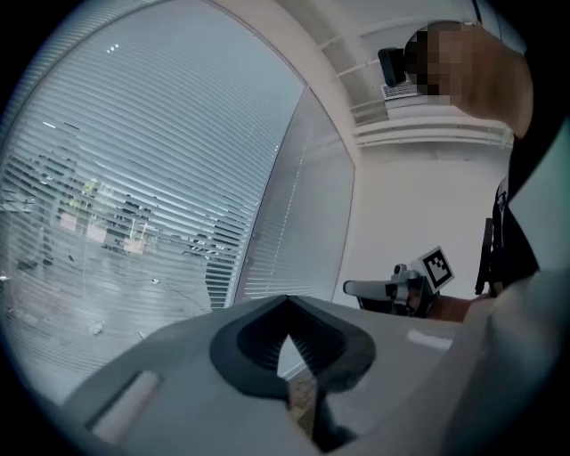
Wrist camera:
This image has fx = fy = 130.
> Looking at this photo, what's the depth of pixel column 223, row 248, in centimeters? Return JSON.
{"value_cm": 47.1}
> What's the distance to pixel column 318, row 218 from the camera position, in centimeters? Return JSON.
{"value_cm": 95.1}
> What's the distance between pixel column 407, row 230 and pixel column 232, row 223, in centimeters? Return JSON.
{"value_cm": 161.8}
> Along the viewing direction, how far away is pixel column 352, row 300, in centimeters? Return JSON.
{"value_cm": 118.8}
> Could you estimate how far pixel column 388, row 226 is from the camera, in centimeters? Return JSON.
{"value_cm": 126.5}
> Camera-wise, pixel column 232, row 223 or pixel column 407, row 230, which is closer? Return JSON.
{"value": "pixel column 232, row 223"}
